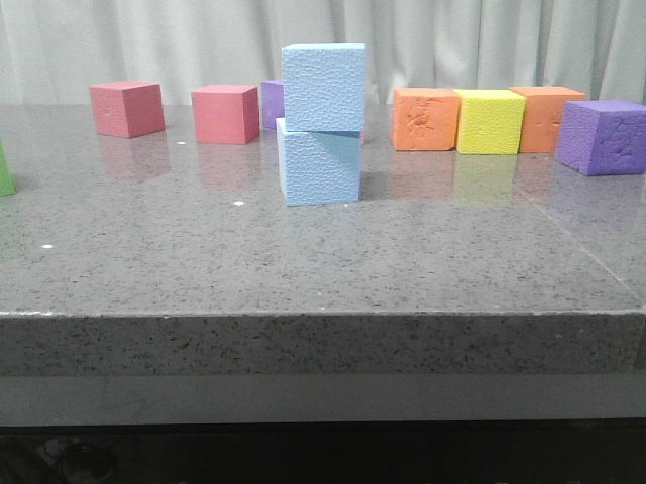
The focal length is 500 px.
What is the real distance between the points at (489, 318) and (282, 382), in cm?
12.4
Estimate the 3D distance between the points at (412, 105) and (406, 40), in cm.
32.8
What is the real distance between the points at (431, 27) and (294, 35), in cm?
22.6
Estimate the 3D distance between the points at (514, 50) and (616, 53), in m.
0.159
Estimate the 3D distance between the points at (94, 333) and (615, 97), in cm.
88.6
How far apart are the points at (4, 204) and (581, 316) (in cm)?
44.0
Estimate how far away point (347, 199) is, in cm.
39.9
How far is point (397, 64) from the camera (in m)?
0.825
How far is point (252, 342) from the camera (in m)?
0.262
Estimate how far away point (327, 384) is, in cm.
29.5
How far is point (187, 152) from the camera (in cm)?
89.6
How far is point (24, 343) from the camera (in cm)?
26.2
